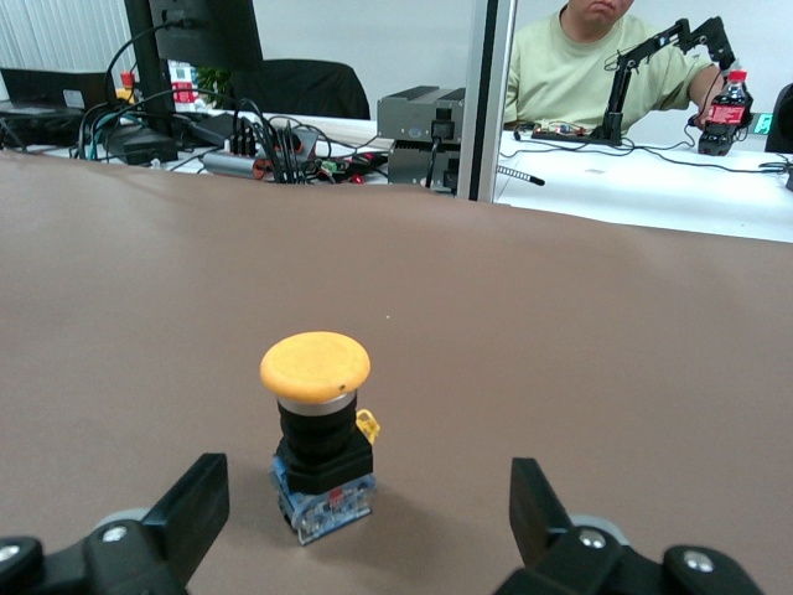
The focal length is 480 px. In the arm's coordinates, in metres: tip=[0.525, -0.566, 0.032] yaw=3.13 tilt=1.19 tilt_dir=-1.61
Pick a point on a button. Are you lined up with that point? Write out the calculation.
Button: pixel (319, 428)
Where the gripper would land if lowered straight down: (370, 555)
Offset right in the image ≈ -0.018 m
Offset up in the image ≈ 0.012 m
Image right, in the arm's axes = (cos(yaw), sin(yaw)) = (cos(3.13), sin(3.13)) = (-1.000, 0.012)
Image up, in the arm's axes = (-sin(yaw), cos(yaw)) = (-0.012, -1.000)
Move = offset right × image right + offset up × image up = -0.018 × (-1.000, 0.012) + 0.012 × (-0.012, -1.000) = (0.018, -0.012) m
Goal = tip + move = (0.525, -0.566) + (0.018, -0.012) = (0.543, -0.578) m
Distance to move = √(0.018² + (-0.012)²) = 0.022 m
Lined up (within 0.02 m)? 0.022 ≥ 0.02, so no
